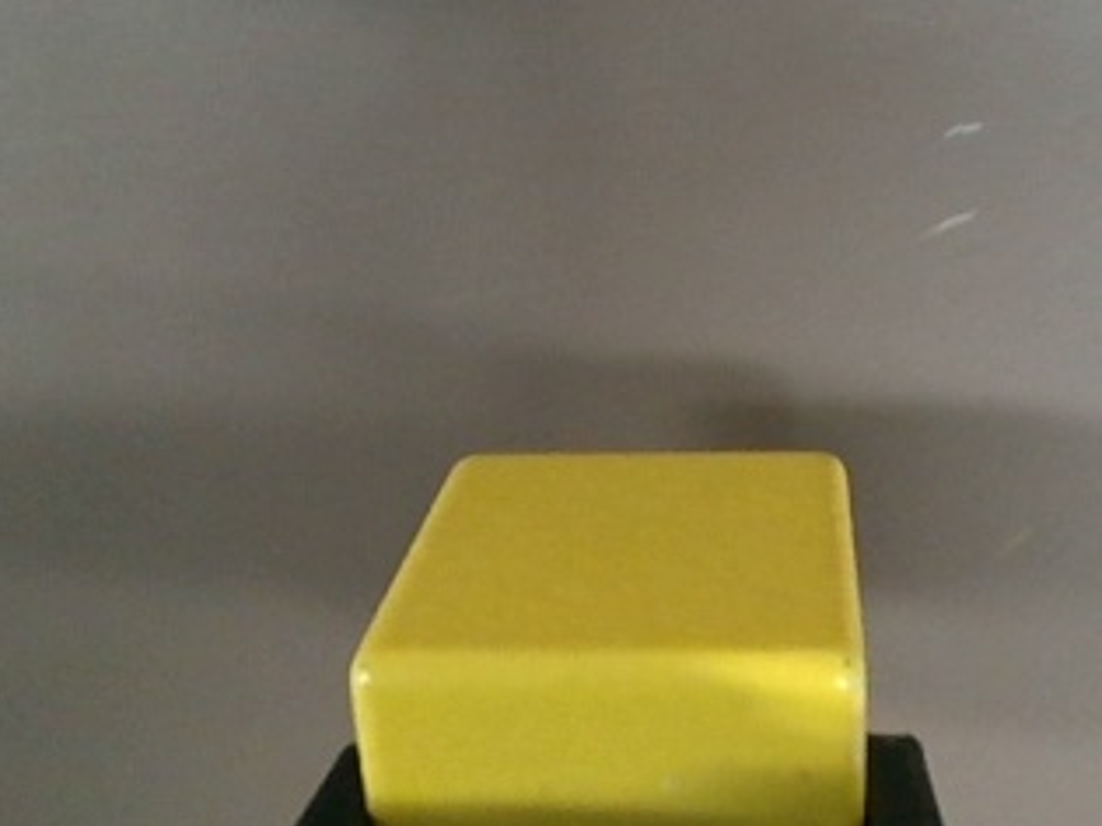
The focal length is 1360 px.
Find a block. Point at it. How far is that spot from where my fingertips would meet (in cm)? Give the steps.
Where the fingertips would meet: pixel (629, 806), depth ≈ 16.4 cm
Block: pixel (613, 656), depth ≈ 12.7 cm
Forward = object depth − fingertip depth = 12.7 − 16.4 = -3.7 cm
Right of the fingertips ≈ 0.1 cm
Down from the fingertips ≈ -2.8 cm
Straight-line distance = √(forward² + right² + down²) = √((-3.7)² + 0.1² + (-2.8)²) = 4.6 cm
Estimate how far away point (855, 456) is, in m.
0.195
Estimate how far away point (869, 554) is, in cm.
20.0
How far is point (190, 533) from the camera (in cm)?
21.4
